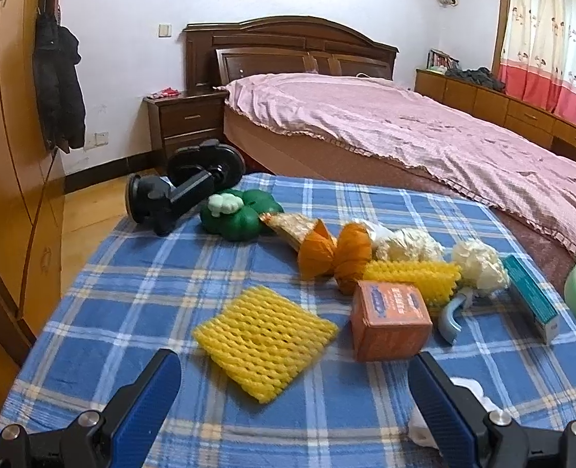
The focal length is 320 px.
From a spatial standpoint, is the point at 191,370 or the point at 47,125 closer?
the point at 191,370

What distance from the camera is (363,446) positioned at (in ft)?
0.521

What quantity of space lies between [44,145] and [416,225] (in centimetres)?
155.4

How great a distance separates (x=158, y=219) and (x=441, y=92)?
3.557 meters

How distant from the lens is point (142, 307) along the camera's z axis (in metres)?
0.252

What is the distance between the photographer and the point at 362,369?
0.210 meters

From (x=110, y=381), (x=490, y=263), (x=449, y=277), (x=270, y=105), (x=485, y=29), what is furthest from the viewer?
(x=485, y=29)

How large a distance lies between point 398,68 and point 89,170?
308.3 cm

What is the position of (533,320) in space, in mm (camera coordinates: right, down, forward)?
(239, 77, 228)

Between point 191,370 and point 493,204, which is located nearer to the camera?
point 191,370

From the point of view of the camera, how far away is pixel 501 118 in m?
2.456

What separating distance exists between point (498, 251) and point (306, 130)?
3.415ft

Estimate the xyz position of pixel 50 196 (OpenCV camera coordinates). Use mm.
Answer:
(-1067, -200, 1116)

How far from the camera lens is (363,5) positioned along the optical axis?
2.311 metres

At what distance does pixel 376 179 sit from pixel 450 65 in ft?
9.974

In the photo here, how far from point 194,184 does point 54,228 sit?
1202 millimetres

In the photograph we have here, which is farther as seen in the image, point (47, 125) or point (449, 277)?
point (47, 125)

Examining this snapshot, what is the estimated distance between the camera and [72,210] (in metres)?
1.540

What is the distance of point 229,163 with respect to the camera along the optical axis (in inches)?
16.33

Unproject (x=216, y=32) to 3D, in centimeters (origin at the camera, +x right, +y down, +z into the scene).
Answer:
(-48.8, -138.9, 179.9)

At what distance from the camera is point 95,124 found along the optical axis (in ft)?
5.463

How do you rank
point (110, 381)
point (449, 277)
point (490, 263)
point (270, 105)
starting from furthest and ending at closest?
1. point (270, 105)
2. point (490, 263)
3. point (449, 277)
4. point (110, 381)

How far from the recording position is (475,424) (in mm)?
62
